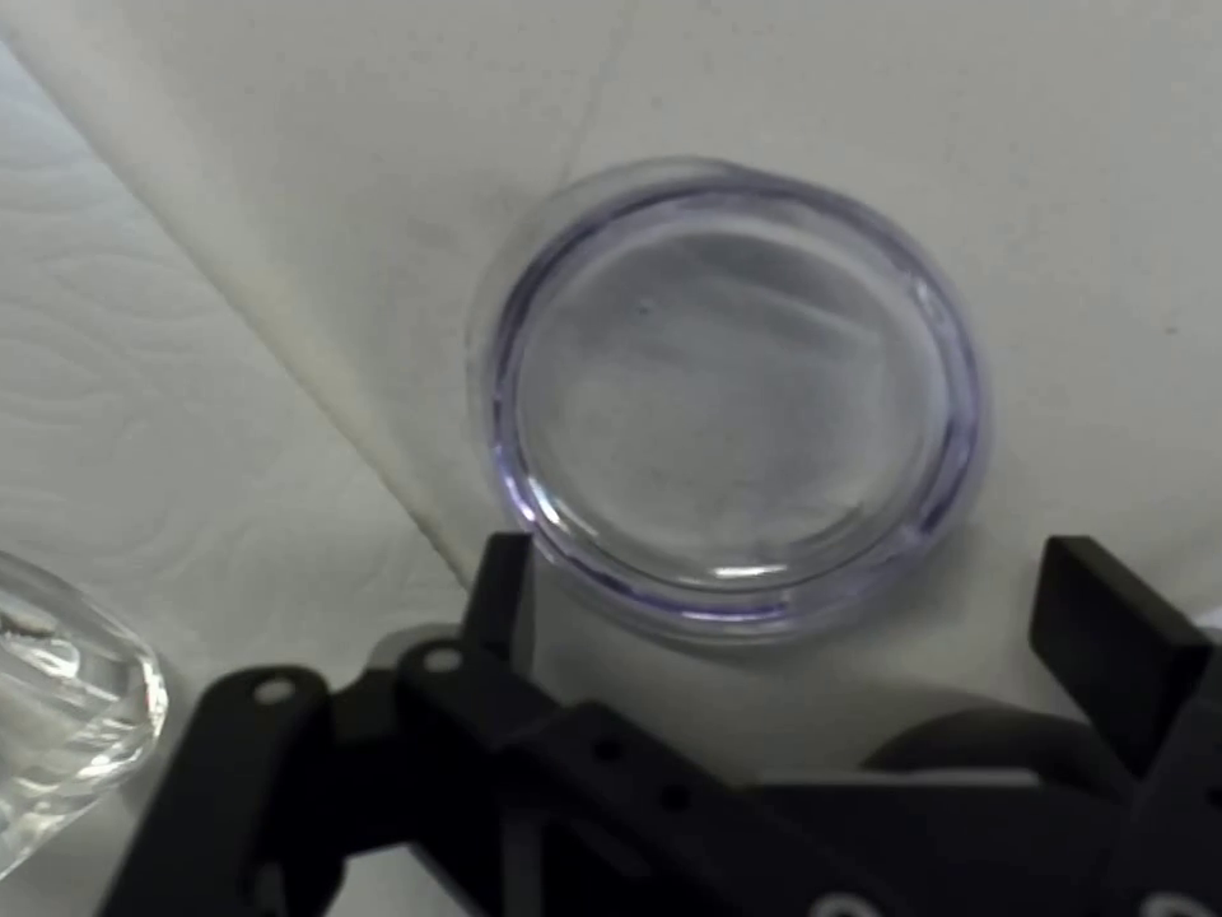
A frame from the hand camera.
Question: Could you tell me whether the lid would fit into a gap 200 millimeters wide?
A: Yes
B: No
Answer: A

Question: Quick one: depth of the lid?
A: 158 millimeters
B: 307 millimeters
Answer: A

